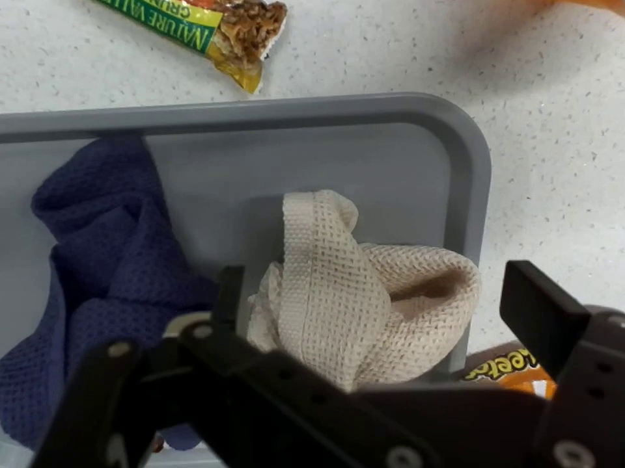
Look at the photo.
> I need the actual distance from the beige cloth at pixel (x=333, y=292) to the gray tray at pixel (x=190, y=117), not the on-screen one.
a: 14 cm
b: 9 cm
a
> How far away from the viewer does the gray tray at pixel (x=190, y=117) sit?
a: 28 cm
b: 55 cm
a
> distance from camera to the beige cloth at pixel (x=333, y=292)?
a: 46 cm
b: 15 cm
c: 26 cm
c
